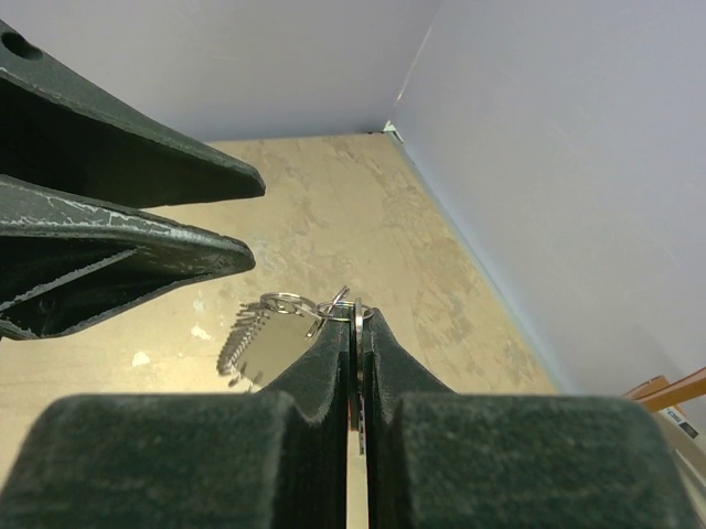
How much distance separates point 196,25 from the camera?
594 millimetres

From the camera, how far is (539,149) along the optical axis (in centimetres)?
64.0

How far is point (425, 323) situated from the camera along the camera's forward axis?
0.640 meters

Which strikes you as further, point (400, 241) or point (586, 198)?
point (400, 241)

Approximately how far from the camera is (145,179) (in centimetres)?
15.8

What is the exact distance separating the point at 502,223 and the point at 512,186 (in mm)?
63

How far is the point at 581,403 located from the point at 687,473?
21.05 inches

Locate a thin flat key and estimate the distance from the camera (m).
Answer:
(355, 345), 0.109 m

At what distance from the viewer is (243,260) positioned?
0.478ft

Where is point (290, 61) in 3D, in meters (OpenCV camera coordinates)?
(-0.114, -0.342, 0.703)

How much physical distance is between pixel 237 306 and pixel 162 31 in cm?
38.8

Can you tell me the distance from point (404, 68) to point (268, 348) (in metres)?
0.792

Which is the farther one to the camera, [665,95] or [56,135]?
[665,95]

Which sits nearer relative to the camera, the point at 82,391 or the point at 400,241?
the point at 82,391

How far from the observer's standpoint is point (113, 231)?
0.397 ft

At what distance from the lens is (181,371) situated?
0.490 m

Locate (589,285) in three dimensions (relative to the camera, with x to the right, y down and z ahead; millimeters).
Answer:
(327, 22, 614)

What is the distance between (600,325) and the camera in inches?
24.02
